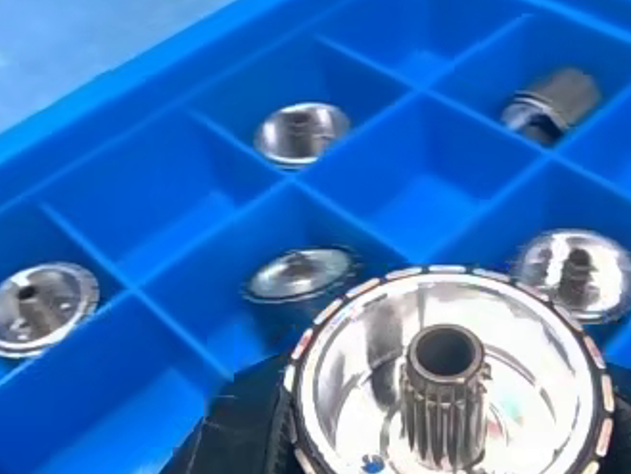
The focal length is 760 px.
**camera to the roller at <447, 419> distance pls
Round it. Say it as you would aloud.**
Three inches

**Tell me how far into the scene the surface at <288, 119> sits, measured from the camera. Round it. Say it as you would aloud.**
Nine inches

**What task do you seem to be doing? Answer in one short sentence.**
I seem to be picking metal parts from, or placing them into, a divided tray.

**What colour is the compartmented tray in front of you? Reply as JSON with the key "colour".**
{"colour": "blue"}

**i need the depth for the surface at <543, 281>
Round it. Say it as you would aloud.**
Seven inches

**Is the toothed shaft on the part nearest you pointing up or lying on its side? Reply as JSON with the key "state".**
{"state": "pointing up"}

